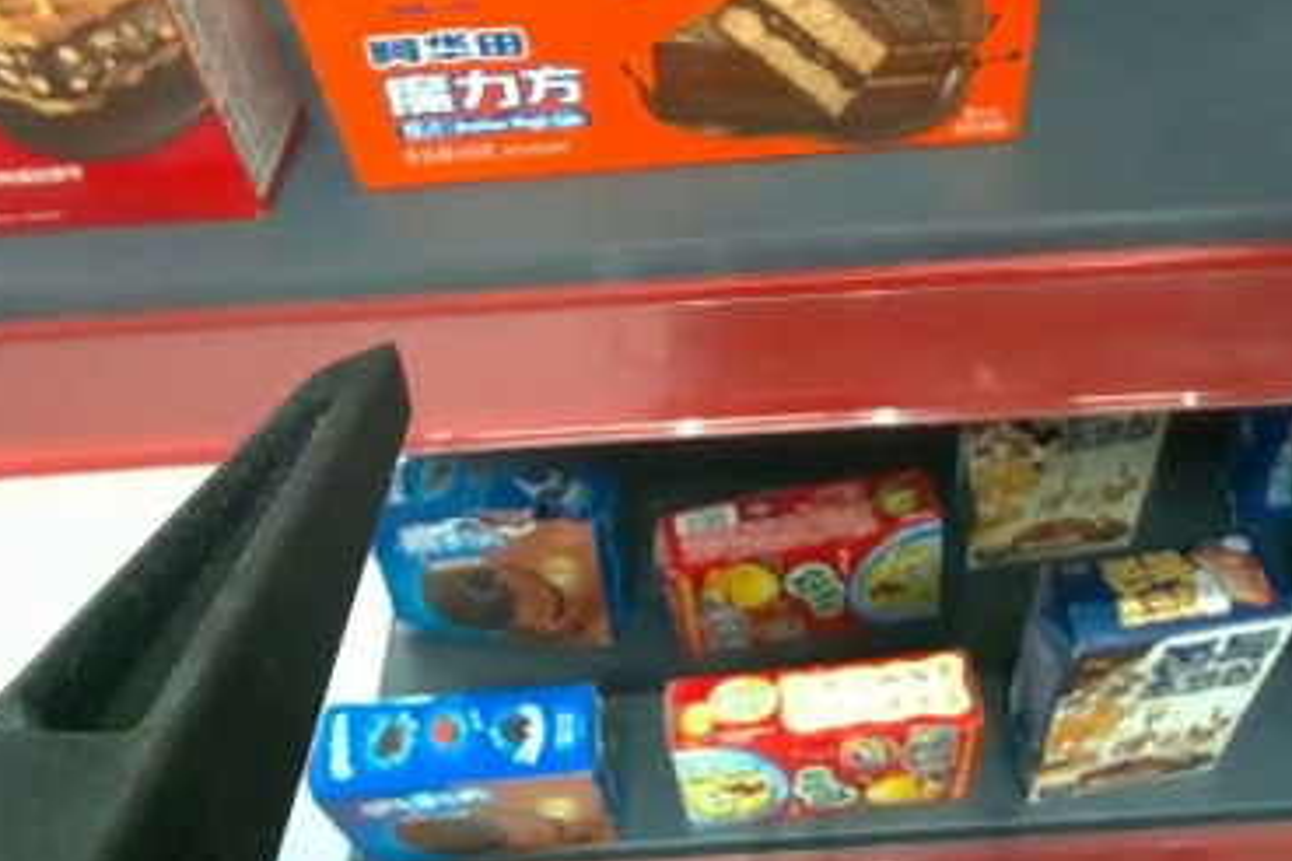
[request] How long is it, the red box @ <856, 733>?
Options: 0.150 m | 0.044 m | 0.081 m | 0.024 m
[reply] 0.150 m
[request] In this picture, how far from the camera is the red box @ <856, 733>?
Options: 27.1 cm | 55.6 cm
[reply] 55.6 cm
